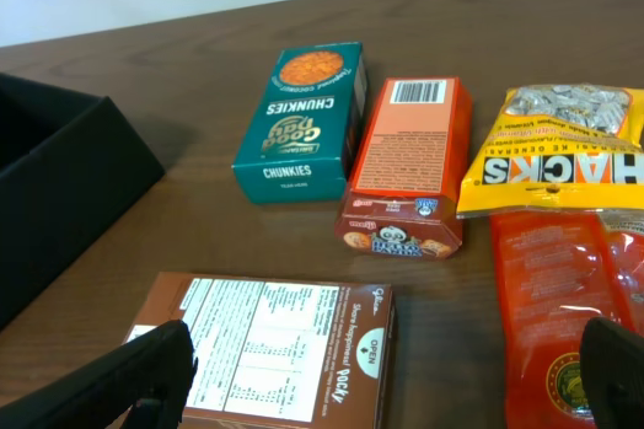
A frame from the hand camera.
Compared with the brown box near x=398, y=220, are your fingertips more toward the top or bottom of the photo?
Bottom.
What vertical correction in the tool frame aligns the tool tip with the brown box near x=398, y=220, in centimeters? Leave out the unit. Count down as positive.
3.3
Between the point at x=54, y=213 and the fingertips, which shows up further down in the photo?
The fingertips.
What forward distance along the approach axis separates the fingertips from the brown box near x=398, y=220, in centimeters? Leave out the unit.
13.6
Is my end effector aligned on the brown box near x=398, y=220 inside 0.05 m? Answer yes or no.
Yes.
